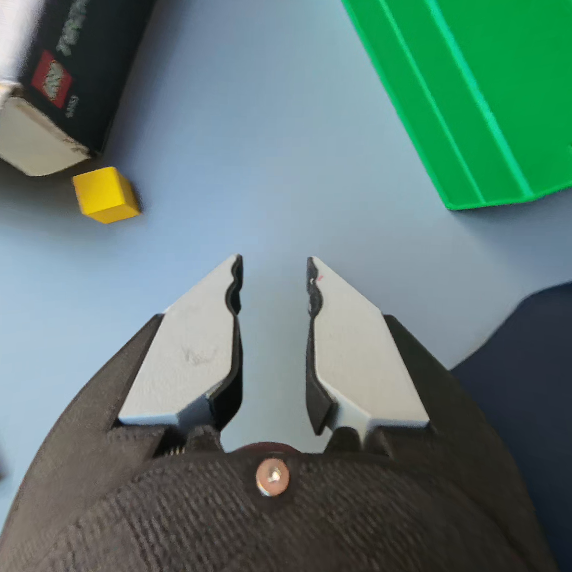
camera depth of the yellow cube at (105, 194) (millimeters) = 170
the dark toy box at (82, 45) distance from viewpoint (millimeters) = 152
range the yellow cube at (105, 194) to the blue-grey table at (267, 133) (millimeters) = 121
depth order the surface at (361, 142) vs the surface at (77, 543) - farther = surface at (361, 142)
the blue-grey table at (267, 133) z-depth (millimeters) = 207
